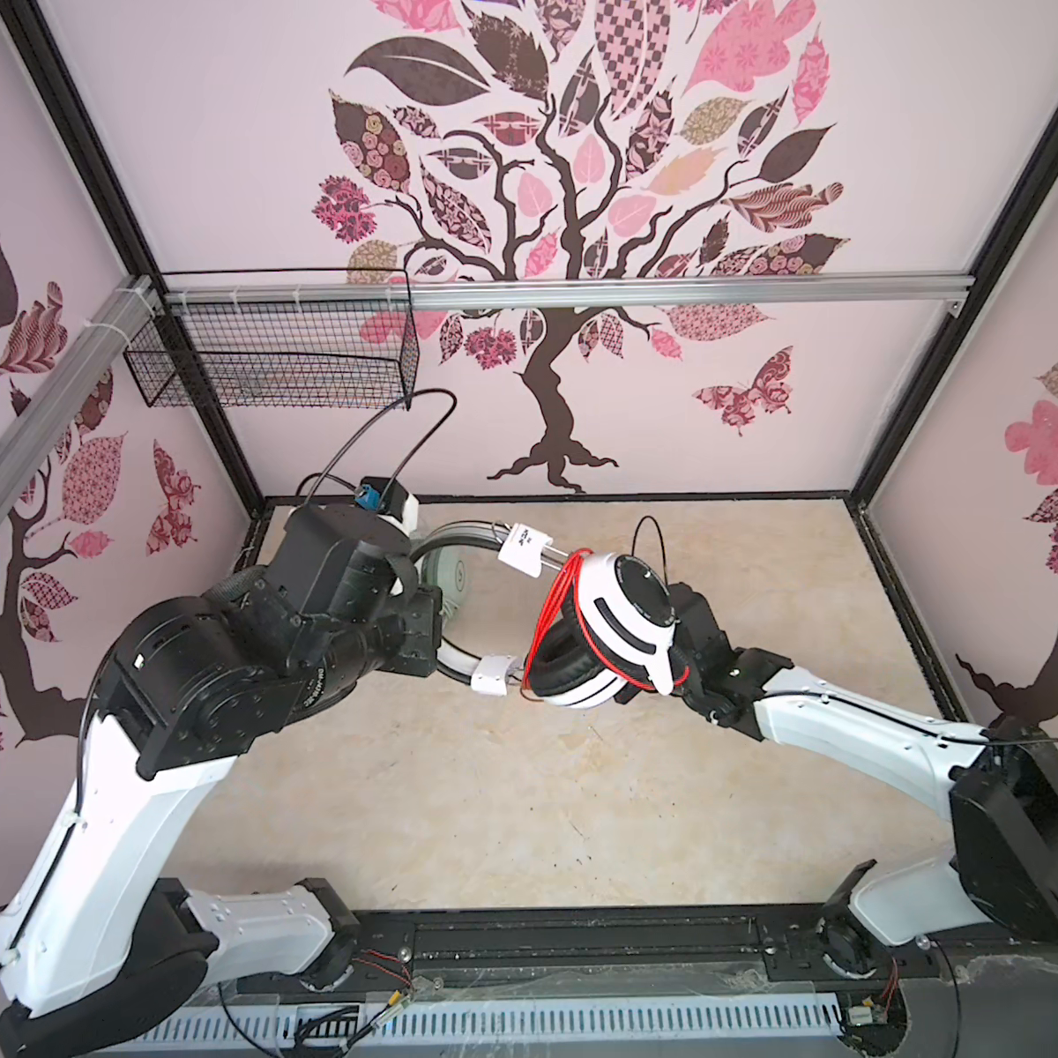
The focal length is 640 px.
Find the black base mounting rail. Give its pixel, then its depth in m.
(471, 954), 0.769 m
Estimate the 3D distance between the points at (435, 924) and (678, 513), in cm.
79.4
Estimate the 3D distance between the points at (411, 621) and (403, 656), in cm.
2.9
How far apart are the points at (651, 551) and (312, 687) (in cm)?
84.9
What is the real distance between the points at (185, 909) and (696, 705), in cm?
47.5
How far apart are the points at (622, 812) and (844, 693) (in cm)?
40.5
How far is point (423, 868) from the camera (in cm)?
82.8
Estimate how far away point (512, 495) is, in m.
1.261
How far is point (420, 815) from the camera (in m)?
0.866
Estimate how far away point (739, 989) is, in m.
0.734
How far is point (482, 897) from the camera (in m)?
0.802
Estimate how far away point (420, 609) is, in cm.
47.7
